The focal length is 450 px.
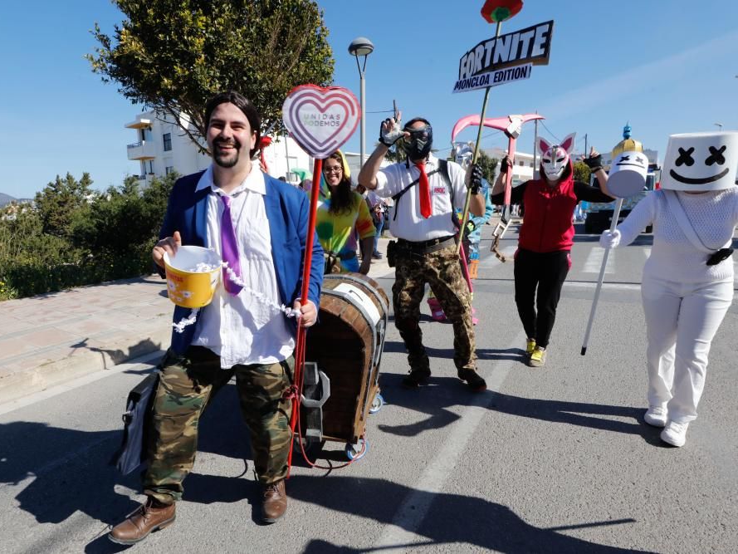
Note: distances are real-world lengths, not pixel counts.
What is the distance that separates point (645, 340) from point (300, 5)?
6.65 meters

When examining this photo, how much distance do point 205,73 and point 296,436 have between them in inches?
215

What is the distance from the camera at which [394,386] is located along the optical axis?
151 inches

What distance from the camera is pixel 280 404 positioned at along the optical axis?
223 centimetres

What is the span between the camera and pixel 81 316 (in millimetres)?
5628

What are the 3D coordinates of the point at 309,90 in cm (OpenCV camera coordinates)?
(-28, -88, 213)

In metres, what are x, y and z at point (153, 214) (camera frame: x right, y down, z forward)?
(-4.50, -1.30, 9.43)

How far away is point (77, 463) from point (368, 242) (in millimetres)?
2430

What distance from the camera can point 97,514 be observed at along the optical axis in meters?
2.31

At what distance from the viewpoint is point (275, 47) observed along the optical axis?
273 inches

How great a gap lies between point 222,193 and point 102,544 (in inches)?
68.3

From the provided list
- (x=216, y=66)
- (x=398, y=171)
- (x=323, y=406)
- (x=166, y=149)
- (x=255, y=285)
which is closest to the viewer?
(x=255, y=285)

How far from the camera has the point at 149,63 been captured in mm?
6179

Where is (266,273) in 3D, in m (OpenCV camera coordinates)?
(-0.48, -0.02, 2.11)

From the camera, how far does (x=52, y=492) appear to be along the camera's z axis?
2.48 meters

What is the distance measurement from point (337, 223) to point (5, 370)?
3114 millimetres

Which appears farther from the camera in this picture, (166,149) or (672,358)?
(166,149)

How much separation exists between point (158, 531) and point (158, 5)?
639cm

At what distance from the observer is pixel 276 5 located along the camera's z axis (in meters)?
6.76

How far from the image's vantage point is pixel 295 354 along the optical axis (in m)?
2.32

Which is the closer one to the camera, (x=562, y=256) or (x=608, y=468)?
(x=608, y=468)

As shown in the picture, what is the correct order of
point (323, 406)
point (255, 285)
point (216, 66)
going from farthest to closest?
point (216, 66)
point (323, 406)
point (255, 285)

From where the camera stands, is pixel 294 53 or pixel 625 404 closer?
pixel 625 404
